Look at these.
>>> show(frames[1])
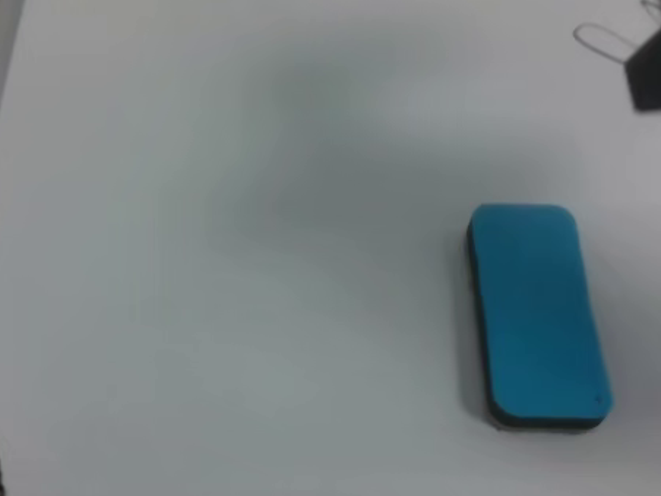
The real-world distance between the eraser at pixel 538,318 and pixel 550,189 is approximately 0.11 m.
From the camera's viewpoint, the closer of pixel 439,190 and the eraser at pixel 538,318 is the eraser at pixel 538,318.
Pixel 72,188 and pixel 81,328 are 0.09 m apart.
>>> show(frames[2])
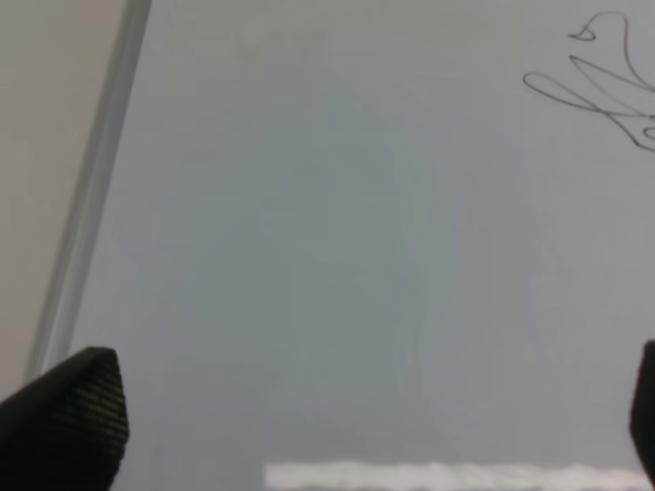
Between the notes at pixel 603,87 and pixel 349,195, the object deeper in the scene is the notes at pixel 603,87.
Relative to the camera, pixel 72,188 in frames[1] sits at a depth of 0.46 m.
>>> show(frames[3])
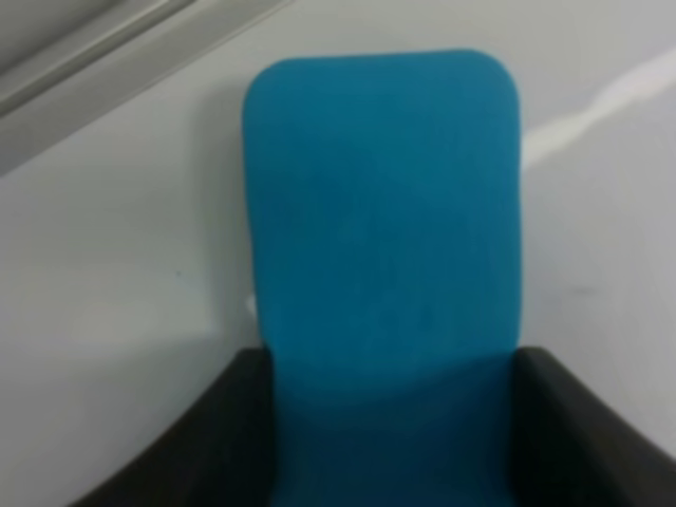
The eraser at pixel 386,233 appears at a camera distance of 0.12 m.
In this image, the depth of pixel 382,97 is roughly 0.12 m.
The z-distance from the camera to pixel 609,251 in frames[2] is 0.45 m.
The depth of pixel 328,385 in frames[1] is 0.40 m.
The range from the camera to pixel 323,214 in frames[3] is 0.12 m.
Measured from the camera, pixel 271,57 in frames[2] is 0.52 m away.
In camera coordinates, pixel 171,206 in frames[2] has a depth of 0.44 m.
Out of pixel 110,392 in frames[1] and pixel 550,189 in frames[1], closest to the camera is pixel 110,392 in frames[1].
